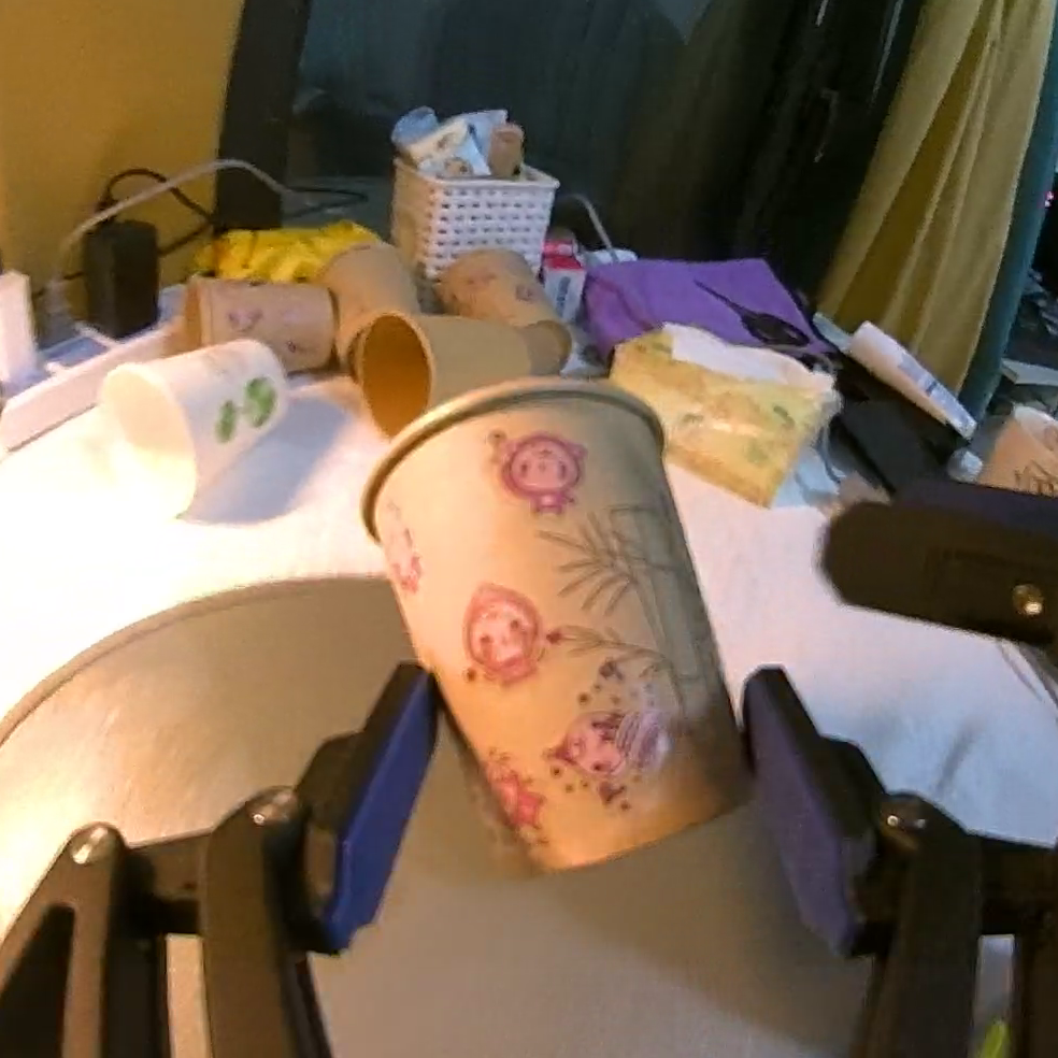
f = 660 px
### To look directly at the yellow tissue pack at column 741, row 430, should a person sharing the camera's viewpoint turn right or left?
right

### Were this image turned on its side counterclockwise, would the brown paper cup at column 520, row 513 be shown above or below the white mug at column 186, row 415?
above

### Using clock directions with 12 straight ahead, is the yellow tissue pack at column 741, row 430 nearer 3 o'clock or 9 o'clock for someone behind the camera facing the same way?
3 o'clock

